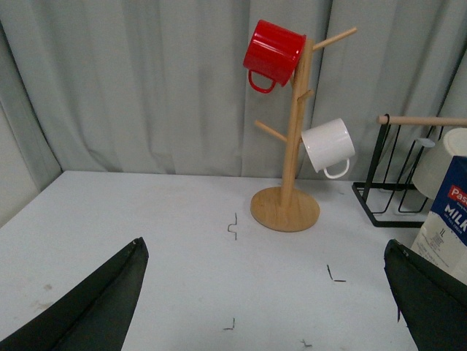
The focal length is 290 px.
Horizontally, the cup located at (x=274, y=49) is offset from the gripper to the right.
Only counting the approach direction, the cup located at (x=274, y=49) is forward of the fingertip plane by 33 cm.
